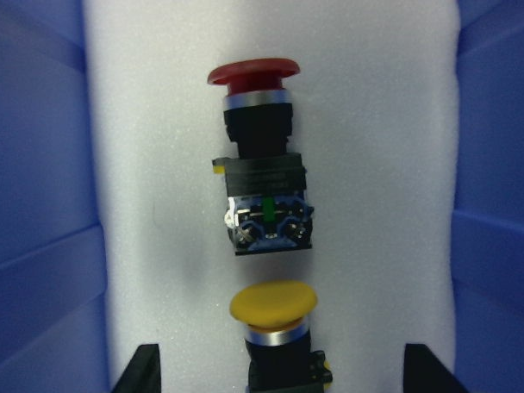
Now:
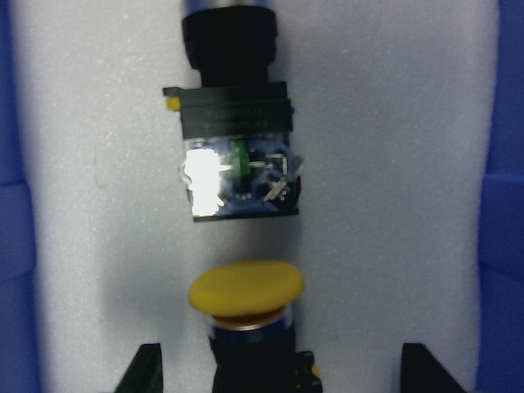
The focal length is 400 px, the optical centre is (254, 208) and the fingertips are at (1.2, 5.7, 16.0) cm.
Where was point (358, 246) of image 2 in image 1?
[357, 268]
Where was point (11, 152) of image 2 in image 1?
[89, 202]
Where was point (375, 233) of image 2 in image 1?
[370, 257]
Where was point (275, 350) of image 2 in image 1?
[295, 350]
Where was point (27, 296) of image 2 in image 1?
[99, 313]
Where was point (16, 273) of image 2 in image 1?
[91, 297]
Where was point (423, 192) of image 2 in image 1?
[406, 225]
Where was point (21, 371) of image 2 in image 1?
[95, 369]
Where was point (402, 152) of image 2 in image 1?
[389, 195]
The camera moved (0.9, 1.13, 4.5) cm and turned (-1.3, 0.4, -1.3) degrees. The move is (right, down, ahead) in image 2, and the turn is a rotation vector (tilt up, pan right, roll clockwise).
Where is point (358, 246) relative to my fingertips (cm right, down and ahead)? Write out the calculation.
In image 1: (357, 268)
Lens distortion: small
Corrected for the turn = (357, 268) rotated by (1.3, -0.4, 1.3) degrees = (352, 261)
Shift in y = 261 − 246 = 15 px
Pixels from centre = 261 − 208 = 53 px
Depth = (focal length × move down − pixels from centre × move ahead) ÷ shift = (400 × 1.13 − 53 × 4.5) ÷ 15 = (452 − 238.5) ÷ 15 = 213.5 ÷ 15 = 14.2 cm
Right of the camera = (x − centre x) × depth ÷ focal length = (358 − 254) × 14.2 ÷ 400 = 3.7 cm
Down from the camera = (y − centre y) × depth ÷ focal length = (246 − 208) × 14.2 ÷ 400 = 1.3 cm
Offset = (right, down, depth) − fingertips = (3.7, 1.3, 14.2) − (1.2, 5.7, 16.0) = (2.5, -4.4, -1.8) cm
Between the fingers? no
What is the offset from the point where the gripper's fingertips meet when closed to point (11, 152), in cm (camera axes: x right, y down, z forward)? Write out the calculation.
In image 1: (89, 202)
Lens distortion: small
Corrected for the turn = (89, 202) rotated by (1.3, -0.4, 1.3) degrees = (86, 189)
Shift in x = 86 − 11 = 75 px
Pixels from centre = 86 − 254 = -168 px
Depth = (focal length × move right − pixels from centre × move ahead) ÷ shift = (400 × 0.9 − (-168) × 4.5) ÷ 75 = (360 − (-756)) ÷ 75 = 1116 ÷ 75 = 14.9 cm
Right of the camera = (x − centre x) × depth ÷ focal length = (11 − 254) × 14.9 ÷ 400 = -9.1 cm
Down from the camera = (y − centre y) × depth ÷ focal length = (152 − 208) × 14.9 ÷ 400 = -2.1 cm
Offset = (right, down, depth) − fingertips = (-9.1, -2.1, 14.9) − (1.2, 5.7, 16.0) = (-10.3, -7.8, -1.1) cm
Between the fingers? no
